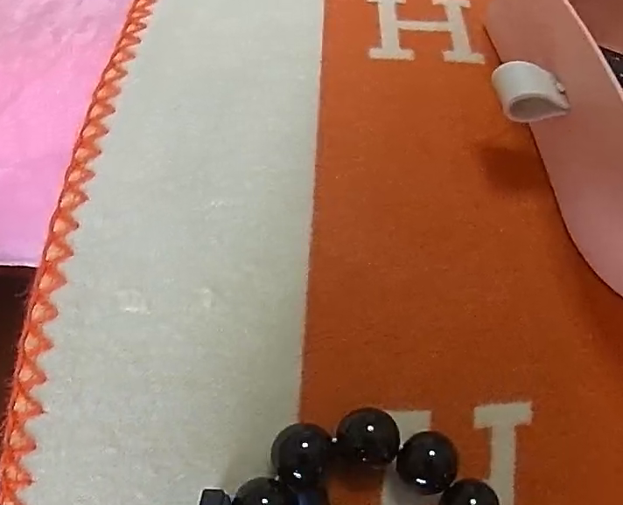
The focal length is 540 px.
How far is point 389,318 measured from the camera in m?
0.146

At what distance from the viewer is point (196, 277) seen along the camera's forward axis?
0.494 feet

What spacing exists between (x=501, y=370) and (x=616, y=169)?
6.6cm

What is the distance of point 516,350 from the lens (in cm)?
14.2

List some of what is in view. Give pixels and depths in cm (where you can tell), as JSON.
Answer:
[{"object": "orange H-patterned blanket", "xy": [455, 228], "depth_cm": 16.0}, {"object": "black bead bracelet", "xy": [464, 503]}]

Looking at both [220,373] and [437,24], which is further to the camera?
[437,24]

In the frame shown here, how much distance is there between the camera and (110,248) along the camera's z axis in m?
0.155

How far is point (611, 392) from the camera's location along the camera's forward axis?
0.136 metres

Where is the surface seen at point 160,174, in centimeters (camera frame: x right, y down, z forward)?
(-4.7, -2.6, 16.8)

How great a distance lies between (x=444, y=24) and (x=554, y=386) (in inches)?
5.92

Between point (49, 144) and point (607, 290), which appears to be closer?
point (607, 290)

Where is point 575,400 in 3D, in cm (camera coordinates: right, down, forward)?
(7.5, 3.8, 13.5)

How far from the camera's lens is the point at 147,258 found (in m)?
0.153

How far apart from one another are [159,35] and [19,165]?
1.028ft

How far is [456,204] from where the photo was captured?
164 mm

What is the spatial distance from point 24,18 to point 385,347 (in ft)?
1.598

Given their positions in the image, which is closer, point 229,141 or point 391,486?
point 391,486

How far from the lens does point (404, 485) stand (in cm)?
12.4
